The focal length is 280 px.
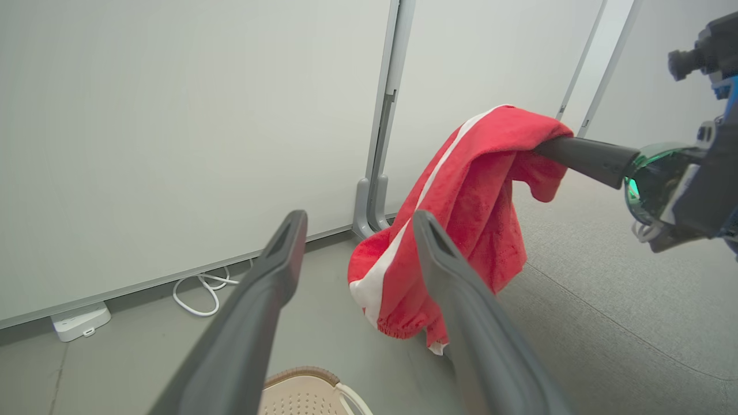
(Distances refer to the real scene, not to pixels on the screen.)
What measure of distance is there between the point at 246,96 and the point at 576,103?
1524mm

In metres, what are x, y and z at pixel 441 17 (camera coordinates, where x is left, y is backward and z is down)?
(-0.195, -0.755, -0.496)

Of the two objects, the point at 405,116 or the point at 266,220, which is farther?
the point at 405,116

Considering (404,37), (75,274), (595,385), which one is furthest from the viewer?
(404,37)

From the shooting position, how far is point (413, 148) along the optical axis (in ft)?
3.082

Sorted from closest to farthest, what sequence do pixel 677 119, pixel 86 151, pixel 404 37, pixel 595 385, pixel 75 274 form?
pixel 595 385, pixel 86 151, pixel 75 274, pixel 404 37, pixel 677 119

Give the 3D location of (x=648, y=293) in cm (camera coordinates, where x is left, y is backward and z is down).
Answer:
(-37.3, -36.1, 12.7)

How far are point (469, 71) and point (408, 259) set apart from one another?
91.2 cm

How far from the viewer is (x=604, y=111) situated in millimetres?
1253

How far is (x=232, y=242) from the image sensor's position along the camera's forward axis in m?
0.701

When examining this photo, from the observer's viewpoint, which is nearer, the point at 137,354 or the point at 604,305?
the point at 604,305

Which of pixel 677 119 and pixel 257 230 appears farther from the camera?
pixel 677 119

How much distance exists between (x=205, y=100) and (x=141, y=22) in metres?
0.147

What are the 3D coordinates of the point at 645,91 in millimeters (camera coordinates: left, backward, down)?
(-1137, -1109, -444)

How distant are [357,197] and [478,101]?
56.3 cm

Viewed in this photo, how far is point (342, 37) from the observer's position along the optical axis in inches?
25.00

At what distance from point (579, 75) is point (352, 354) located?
157.4cm

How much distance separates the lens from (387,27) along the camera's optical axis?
2.257 feet

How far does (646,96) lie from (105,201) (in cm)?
178.8

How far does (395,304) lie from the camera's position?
0.204m

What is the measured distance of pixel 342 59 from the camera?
0.658 metres

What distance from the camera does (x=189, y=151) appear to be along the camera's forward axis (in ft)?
1.816

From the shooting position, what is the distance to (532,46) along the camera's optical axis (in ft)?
3.395
